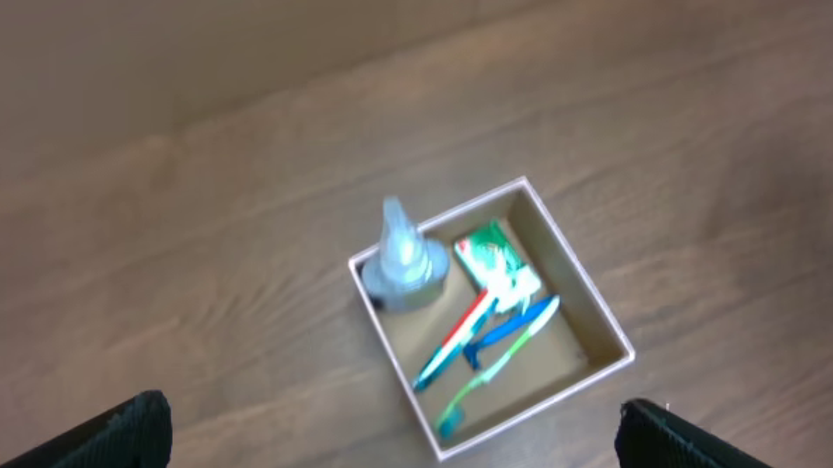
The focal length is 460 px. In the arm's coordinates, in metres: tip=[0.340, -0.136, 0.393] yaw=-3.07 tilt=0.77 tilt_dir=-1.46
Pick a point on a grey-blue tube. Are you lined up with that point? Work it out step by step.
Grey-blue tube: at (401, 261)
Going straight down, the gripper lands at: (409, 405)
Offset right in the image ≈ -0.005 m
Offset up in the image ≈ 0.109 m
Image right, in the arm's axes = (cos(yaw), sin(yaw)) = (cos(-3.07), sin(-3.07)) = (-0.997, -0.072)
Image up, in the arm's axes = (-sin(yaw), cos(yaw)) = (0.072, -0.997)
Move = offset right × image right + offset up × image up = -0.005 × (-0.997, -0.072) + 0.109 × (0.072, -0.997) = (0.013, -0.108) m
New position = tip + move = (0.340, -0.136) + (0.013, -0.108) = (0.353, -0.244) m
Length of the move = √(0.013² + (-0.108)²) = 0.109 m
Lined up (within 0.02 m)? 0.109 ≥ 0.02, so no
